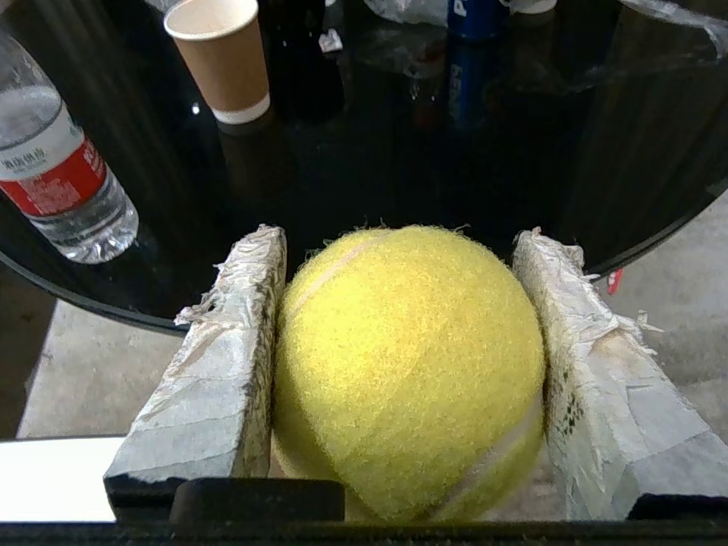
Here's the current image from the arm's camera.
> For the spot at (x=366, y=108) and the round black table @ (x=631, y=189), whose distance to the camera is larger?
the spot at (x=366, y=108)
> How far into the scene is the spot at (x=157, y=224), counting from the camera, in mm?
approximately 397 millimetres
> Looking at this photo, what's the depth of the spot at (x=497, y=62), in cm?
approximately 48.6 centimetres
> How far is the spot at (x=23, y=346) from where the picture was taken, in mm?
approximately 851 millimetres
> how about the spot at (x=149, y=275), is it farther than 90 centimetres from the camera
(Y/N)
N
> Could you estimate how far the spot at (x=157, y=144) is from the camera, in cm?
approximately 46.0 centimetres
